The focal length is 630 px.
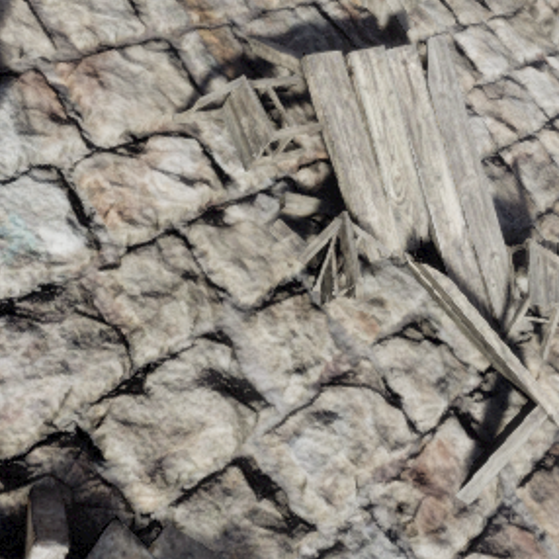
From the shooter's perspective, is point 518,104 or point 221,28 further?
point 518,104

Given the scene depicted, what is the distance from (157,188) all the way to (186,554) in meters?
2.56

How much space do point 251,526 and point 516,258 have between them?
3.76 m

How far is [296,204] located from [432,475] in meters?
2.45

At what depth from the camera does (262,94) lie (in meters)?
5.82

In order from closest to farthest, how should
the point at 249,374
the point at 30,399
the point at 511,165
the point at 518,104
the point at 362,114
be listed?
the point at 30,399 → the point at 249,374 → the point at 362,114 → the point at 511,165 → the point at 518,104

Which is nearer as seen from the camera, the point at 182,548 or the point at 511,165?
the point at 182,548

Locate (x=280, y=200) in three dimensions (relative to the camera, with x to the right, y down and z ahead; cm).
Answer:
(2, -72, 546)

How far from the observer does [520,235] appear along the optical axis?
21.5 feet

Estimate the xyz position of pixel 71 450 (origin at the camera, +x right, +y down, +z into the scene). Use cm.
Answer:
(-126, 101, 423)

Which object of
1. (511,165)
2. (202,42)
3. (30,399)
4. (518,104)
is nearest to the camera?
(30,399)

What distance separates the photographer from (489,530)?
17.0 feet

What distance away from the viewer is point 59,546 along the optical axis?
3752 millimetres

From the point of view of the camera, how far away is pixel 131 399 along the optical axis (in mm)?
4466

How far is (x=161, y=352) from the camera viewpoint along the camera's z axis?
4641mm

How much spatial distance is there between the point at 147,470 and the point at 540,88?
260 inches

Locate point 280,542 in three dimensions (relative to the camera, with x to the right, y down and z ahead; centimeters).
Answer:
(4, 172, 455)

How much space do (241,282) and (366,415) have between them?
1.44 meters

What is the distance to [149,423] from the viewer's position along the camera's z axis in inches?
176

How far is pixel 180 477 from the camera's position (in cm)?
443

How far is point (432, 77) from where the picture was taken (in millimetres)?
5399

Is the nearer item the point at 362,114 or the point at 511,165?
the point at 362,114

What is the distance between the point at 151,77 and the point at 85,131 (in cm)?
82
